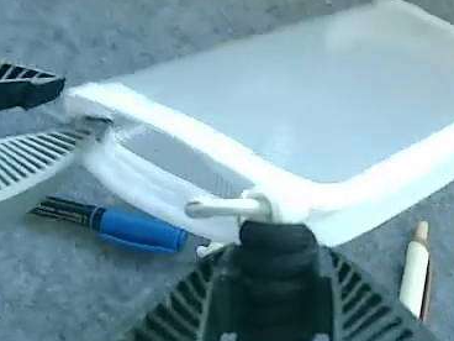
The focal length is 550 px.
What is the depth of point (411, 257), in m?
0.264
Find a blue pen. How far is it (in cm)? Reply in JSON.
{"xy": [131, 227], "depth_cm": 26.1}
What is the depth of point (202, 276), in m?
0.114
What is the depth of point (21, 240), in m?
0.266
